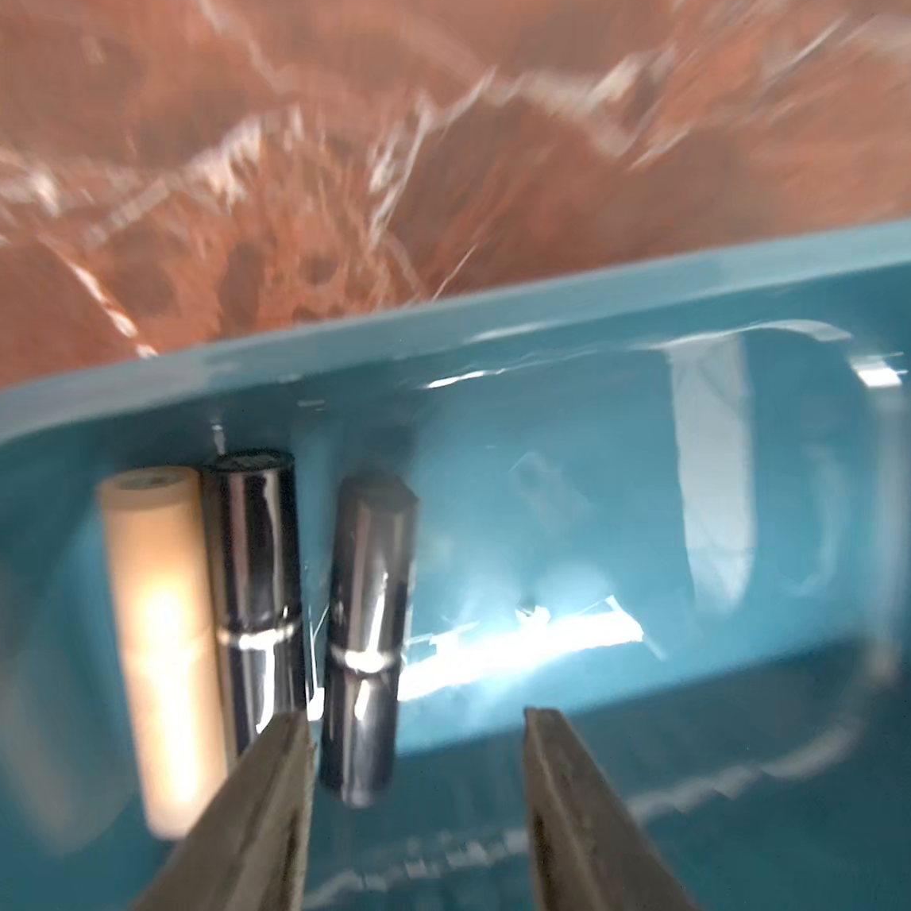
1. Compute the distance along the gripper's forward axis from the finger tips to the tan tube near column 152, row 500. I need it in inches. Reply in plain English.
The approach-axis offset between the TCP and the tan tube near column 152, row 500 is 1.4 inches.
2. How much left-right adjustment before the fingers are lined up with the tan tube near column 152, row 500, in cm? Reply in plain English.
Measured sideways from the fingers, the position of the tan tube near column 152, row 500 is 5.7 centimeters to the left.
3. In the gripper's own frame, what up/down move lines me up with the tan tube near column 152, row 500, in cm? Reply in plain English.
The gripper's vertical error to the tan tube near column 152, row 500, expressed in its own frame, is 2.4 centimeters up.
